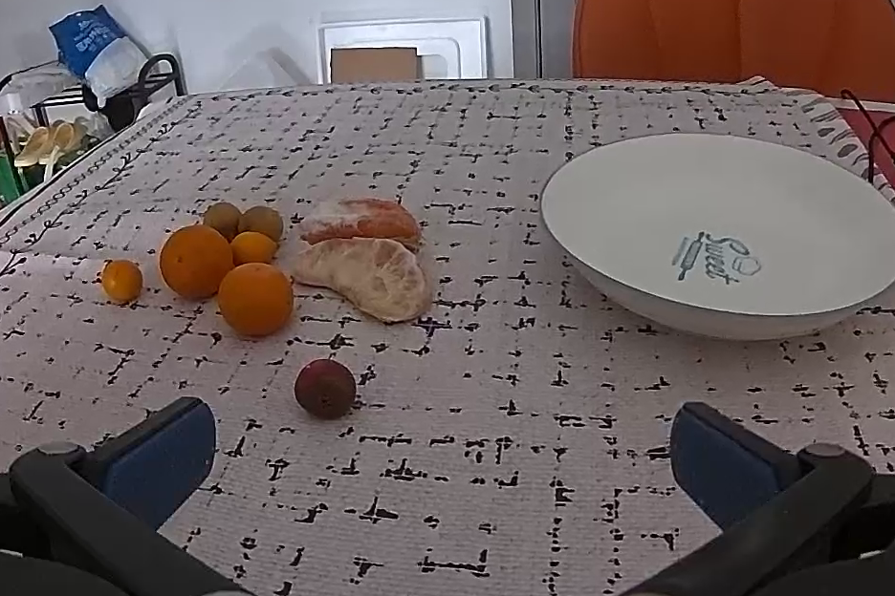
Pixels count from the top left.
Query: Suppose you stand behind the camera facing the same way. Which shoulder, right or left, is the plate at (713, 236) farther from?
Result: Left.
Query: If you had to point to where the plate at (713, 236) isn't, would you point left or right of centre?
Result: Left.
